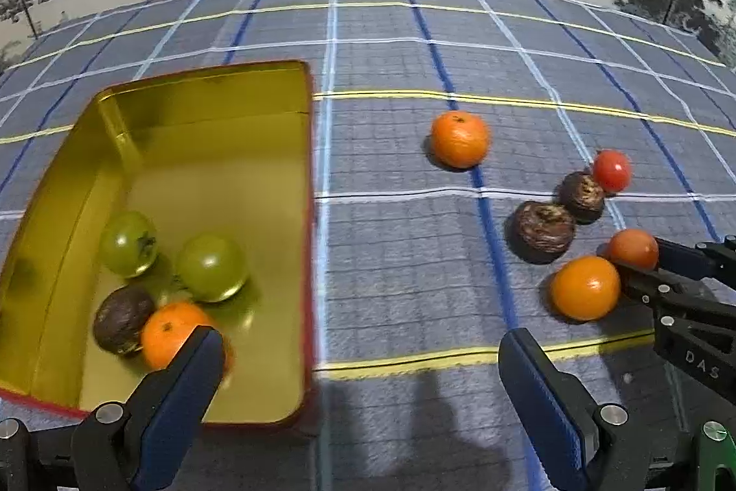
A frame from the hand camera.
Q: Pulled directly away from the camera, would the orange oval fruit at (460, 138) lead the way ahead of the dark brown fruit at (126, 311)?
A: Yes.
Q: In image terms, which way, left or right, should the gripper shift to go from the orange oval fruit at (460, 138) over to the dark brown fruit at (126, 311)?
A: Left.
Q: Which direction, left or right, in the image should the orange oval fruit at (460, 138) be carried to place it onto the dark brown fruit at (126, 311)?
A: Left.
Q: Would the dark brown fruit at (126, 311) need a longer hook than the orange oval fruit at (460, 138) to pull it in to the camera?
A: No.
